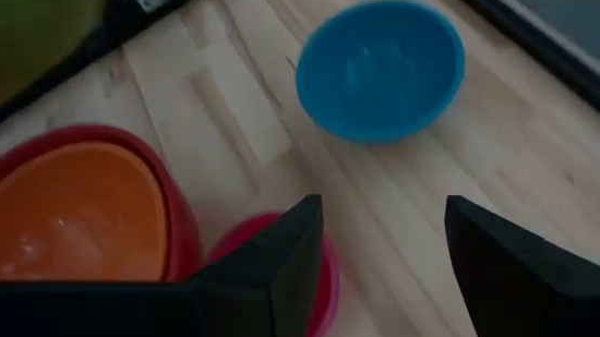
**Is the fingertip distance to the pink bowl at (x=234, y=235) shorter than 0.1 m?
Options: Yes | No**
No

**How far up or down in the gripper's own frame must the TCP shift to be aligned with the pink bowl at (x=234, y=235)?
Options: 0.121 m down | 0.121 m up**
0.121 m down

